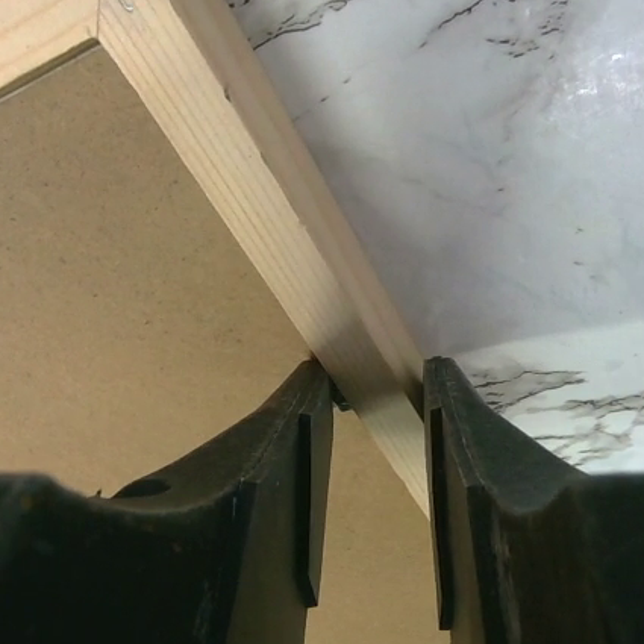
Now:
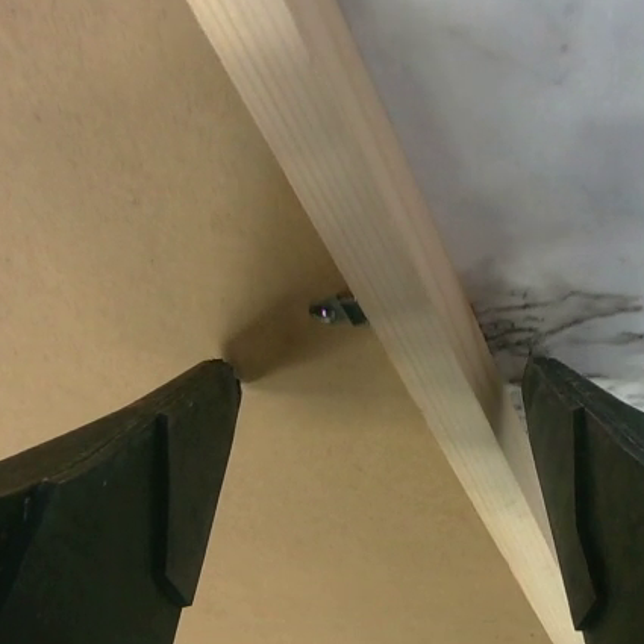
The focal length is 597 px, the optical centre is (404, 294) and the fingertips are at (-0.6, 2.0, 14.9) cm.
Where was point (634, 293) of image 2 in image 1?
[576, 369]
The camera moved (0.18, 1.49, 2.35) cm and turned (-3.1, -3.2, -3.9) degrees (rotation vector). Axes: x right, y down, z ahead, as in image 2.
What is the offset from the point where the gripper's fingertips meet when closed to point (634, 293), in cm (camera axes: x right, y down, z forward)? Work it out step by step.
Same point in image 1: (576, 369)
Lens distortion: small
Corrected for the turn = (576, 369) rotated by (3.1, 3.2, 3.9) degrees = (607, 350)
Disparity in y = 350 - 293 = 57 px
Pixels from centre = 350 - 294 = 56 px
Depth = (focal length * move down - pixels from centre * move ahead) / disparity = (597 * 1.49 - 56 * 2.35) / 57 = (889.53 - 131.6) / 57 = 757.93 / 57 = 13.3 cm
Right of the camera = (x - centre x) * depth / focal length = (634 - 404) * 13.3 / 597 = 5.1 cm
Down from the camera = (y - centre y) * depth / focal length = (293 - 294) * 13.3 / 597 = 0.0 cm
Offset = (right, down, depth) - fingertips = (5.1, 0.0, 13.3) - (-0.6, 2.0, 14.9) = (5.7, -2.0, -1.6) cm
Between the fingers? no
